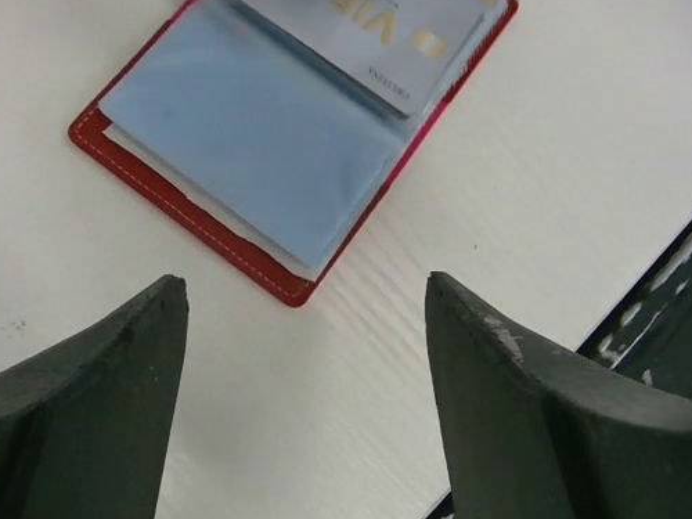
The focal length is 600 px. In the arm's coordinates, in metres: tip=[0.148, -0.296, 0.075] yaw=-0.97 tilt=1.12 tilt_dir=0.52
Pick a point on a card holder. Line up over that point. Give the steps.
Card holder: pixel (223, 94)
Going straight down, the gripper lands at: (274, 308)
Error right in the picture ≈ -0.020 m
Error up in the picture ≈ 0.075 m
Picture right, in the arm's axes = (cos(yaw), sin(yaw)) = (cos(-0.97), sin(-0.97)) = (0.565, -0.825)
Picture up, in the arm's axes = (-sin(yaw), cos(yaw)) = (0.825, 0.565)
Move = error right × picture right + error up × picture up = -0.020 × (0.565, -0.825) + 0.075 × (0.825, 0.565) = (0.051, 0.059) m
Target = tip + move = (0.148, -0.296) + (0.051, 0.059) = (0.199, -0.237) m
Distance to move = √(0.051² + 0.059²) = 0.078 m
Lined up before the move (within 0.02 m)? 0.078 ≥ 0.02, so no
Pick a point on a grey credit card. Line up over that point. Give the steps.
Grey credit card: pixel (386, 18)
Going straight down, the gripper lands at: (274, 308)
Error right in the picture ≈ 0.037 m
Error up in the picture ≈ 0.104 m
Picture right, in the arm's axes = (cos(yaw), sin(yaw)) = (cos(-0.97), sin(-0.97)) = (0.565, -0.825)
Picture up, in the arm's axes = (-sin(yaw), cos(yaw)) = (0.825, 0.565)
Move = error right × picture right + error up × picture up = 0.037 × (0.565, -0.825) + 0.104 × (0.825, 0.565) = (0.107, 0.028) m
Target = tip + move = (0.148, -0.296) + (0.107, 0.028) = (0.255, -0.268) m
Distance to move = √(0.107² + 0.028²) = 0.111 m
Lined up before the move (within 0.02 m)? 0.111 ≥ 0.02, so no
